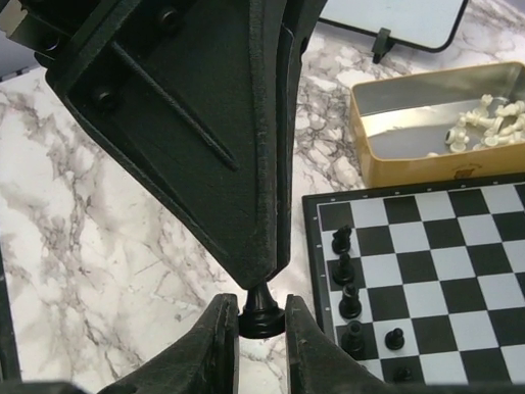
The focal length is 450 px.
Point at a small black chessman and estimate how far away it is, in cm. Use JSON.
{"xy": [258, 307], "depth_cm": 14.2}
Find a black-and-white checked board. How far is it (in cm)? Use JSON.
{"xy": [507, 296], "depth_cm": 37.1}
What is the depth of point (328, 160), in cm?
48.8
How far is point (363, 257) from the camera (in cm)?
40.2
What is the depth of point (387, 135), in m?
0.496
